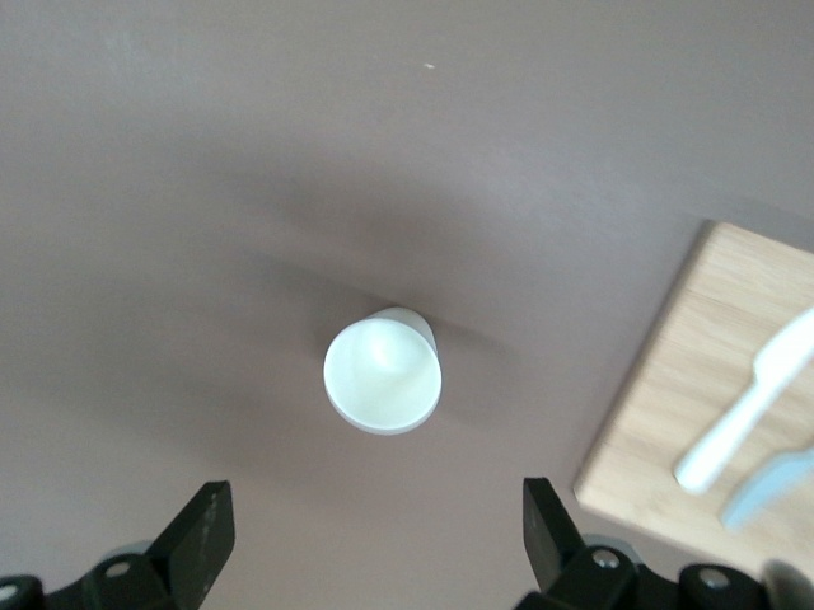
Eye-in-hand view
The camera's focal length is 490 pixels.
camera depth of the wooden cutting board @ (711, 393): 358 millimetres
the wooden cutting board @ (711, 393) side relative to gripper (left/right): Right
